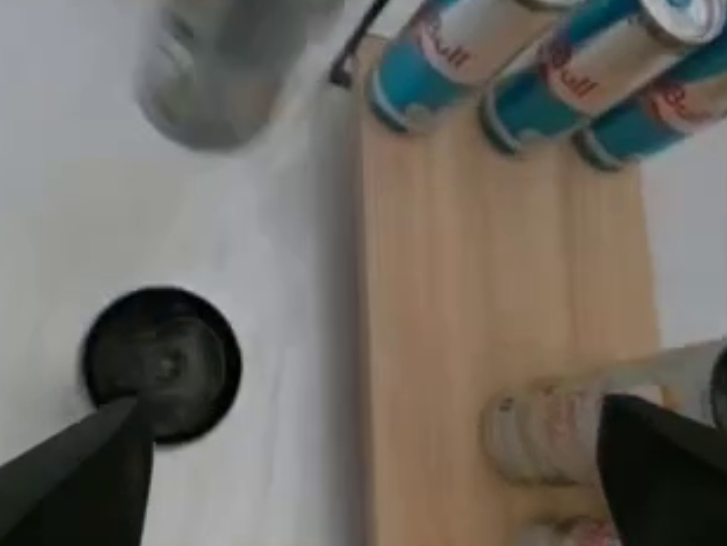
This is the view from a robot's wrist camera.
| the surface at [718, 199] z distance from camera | 60.7 centimeters |
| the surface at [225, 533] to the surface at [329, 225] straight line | 18.8 centimeters |
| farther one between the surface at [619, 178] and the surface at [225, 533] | the surface at [619, 178] |
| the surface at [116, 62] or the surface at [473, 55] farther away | the surface at [116, 62] |
